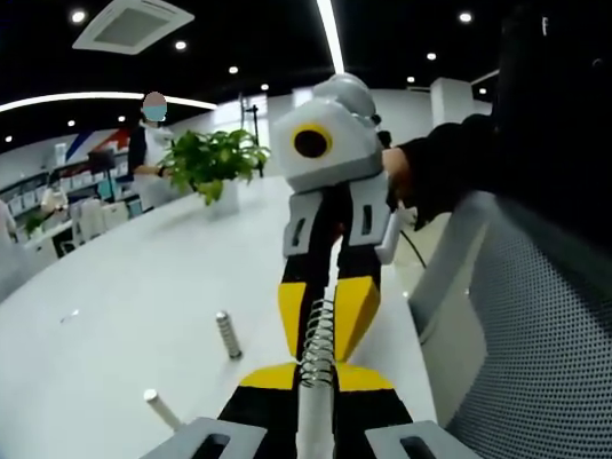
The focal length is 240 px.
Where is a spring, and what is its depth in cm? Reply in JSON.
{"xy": [317, 358], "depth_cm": 11.7}
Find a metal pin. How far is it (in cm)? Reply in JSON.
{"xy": [152, 396], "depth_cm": 11.5}
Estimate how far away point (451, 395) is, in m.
0.18
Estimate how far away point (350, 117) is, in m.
0.15
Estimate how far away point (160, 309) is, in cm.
30.7
